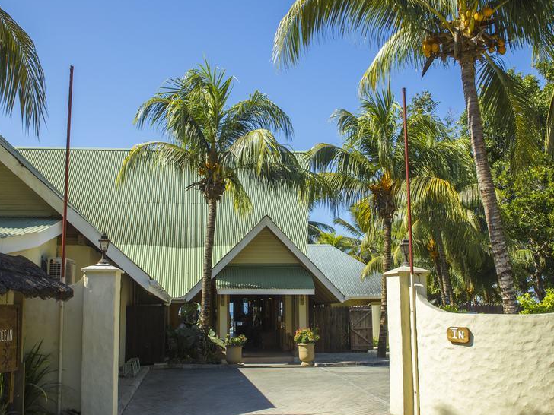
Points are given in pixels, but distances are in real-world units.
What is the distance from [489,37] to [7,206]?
9053mm

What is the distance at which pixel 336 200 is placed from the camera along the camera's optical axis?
69.7 ft

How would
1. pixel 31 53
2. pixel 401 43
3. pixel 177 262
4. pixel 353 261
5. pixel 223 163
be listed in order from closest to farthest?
pixel 31 53 → pixel 401 43 → pixel 223 163 → pixel 177 262 → pixel 353 261

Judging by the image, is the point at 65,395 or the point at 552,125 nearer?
the point at 65,395

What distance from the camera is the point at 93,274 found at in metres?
9.78

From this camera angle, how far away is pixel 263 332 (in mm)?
26957

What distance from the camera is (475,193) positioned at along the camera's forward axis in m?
23.6

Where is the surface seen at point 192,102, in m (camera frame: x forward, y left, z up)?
(19.60, 2.52, 3.15)

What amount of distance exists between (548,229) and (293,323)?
9.66 metres

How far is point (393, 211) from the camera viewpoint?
2126 cm

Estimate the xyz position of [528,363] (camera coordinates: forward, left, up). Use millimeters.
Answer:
(8326, -3183, -1979)

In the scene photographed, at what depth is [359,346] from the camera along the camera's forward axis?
81.9 ft

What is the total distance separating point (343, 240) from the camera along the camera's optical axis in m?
49.5

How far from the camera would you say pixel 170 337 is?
65.1 ft

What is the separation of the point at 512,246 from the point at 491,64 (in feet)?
41.7

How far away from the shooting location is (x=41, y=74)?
9027mm

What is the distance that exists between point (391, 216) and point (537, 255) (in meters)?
6.86

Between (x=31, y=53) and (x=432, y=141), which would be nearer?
(x=31, y=53)

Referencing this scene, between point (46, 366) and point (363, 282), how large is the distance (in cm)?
2581

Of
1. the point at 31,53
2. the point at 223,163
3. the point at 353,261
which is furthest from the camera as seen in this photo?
the point at 353,261

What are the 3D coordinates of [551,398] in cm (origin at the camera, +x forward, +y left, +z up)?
(817, -340, -237)

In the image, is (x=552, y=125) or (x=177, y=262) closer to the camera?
(x=552, y=125)

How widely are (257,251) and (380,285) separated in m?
13.0
